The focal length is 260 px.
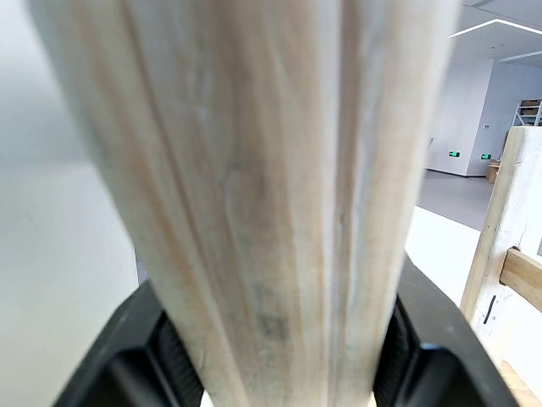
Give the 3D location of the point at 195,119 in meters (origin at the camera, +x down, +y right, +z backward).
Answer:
(-0.014, -0.013, -0.038)

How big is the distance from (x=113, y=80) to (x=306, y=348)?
6.0 cm

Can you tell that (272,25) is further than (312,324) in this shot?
No

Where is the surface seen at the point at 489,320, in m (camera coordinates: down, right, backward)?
(0.101, 0.198, -0.246)

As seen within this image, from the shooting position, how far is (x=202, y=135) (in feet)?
0.127

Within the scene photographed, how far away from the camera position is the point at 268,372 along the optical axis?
0.200 feet

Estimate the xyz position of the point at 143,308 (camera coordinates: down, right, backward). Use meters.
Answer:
(0.022, -0.032, -0.060)

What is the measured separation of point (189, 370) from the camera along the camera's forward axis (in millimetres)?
62

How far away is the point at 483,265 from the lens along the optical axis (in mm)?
231

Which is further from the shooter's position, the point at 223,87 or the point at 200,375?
the point at 200,375

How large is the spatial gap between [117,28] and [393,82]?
0.038 m

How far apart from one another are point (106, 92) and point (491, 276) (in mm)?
299

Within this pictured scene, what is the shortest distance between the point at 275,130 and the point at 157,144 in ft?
0.060

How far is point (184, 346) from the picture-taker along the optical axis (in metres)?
0.060

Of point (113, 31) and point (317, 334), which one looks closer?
point (113, 31)

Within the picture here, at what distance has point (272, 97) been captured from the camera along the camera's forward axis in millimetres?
37

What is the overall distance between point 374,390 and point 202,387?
0.044 metres

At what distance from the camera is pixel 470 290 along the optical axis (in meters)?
0.244

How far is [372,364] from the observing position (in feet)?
0.199

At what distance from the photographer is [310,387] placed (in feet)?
0.208

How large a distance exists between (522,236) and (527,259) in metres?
0.020
